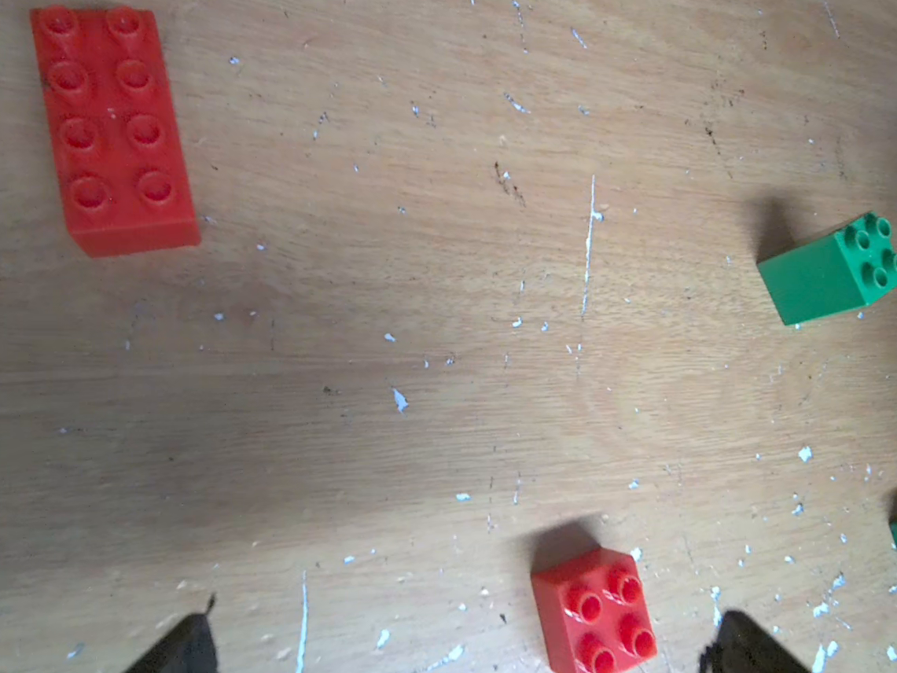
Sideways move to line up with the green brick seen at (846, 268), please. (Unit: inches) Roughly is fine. Right: 7 inches
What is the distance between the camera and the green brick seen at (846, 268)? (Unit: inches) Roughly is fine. 9 inches
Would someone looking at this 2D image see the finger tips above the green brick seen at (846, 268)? No
